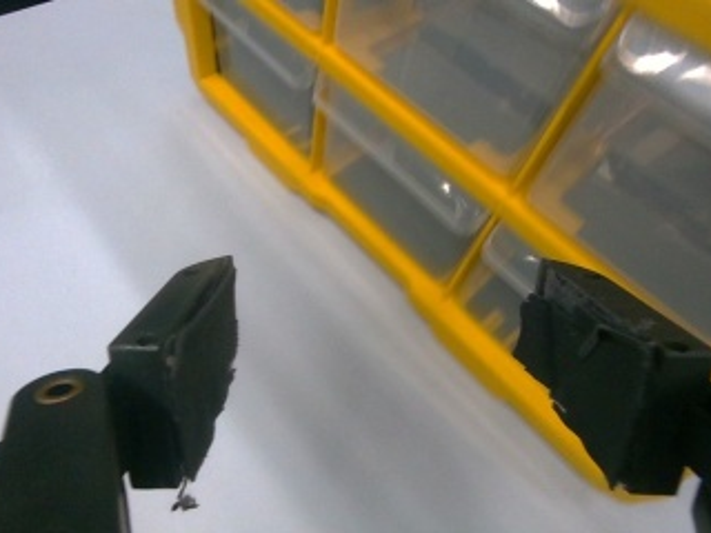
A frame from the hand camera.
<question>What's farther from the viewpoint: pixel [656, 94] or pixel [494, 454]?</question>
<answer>pixel [494, 454]</answer>
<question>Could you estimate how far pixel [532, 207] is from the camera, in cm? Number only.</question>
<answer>20.4</answer>
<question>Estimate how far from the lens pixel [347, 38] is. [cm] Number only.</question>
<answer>23.4</answer>
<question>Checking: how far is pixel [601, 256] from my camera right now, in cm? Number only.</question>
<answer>19.3</answer>
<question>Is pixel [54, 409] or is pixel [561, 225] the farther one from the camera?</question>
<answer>pixel [561, 225]</answer>
